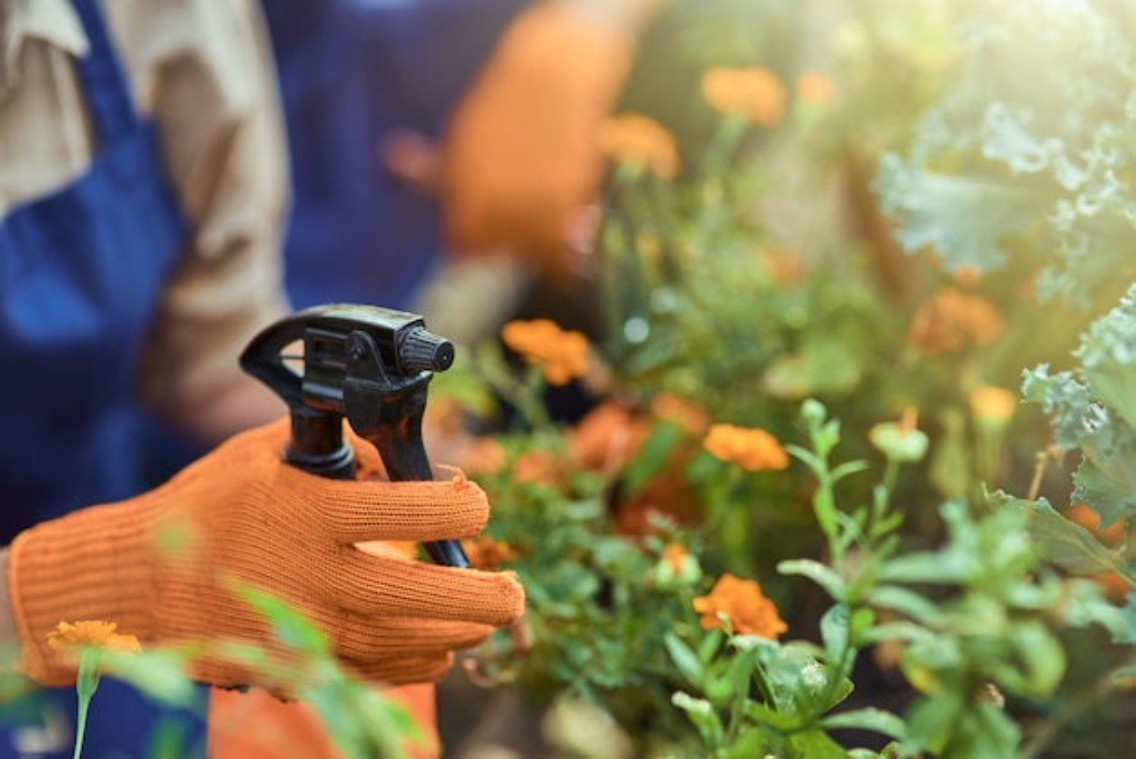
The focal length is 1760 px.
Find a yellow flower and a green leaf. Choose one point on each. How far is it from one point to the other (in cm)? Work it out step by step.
Yellow flower: pixel (91, 638), depth ≈ 67.7 cm
Green leaf: pixel (959, 204), depth ≈ 96.1 cm
Difference in the image plane ≈ 44.1 cm
Depth difference = 96.1 - 67.7 = 28.4 cm
Distance = √(difference in the image plane² + depth difference²) = √(44.1² + 28.4²) = 52.5 cm
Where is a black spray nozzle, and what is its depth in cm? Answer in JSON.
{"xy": [354, 389], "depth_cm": 71.7}
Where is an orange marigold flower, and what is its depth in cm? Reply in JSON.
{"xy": [953, 324], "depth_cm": 107.2}
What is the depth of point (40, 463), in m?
1.08
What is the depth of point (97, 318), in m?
1.04
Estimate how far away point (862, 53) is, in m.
1.22
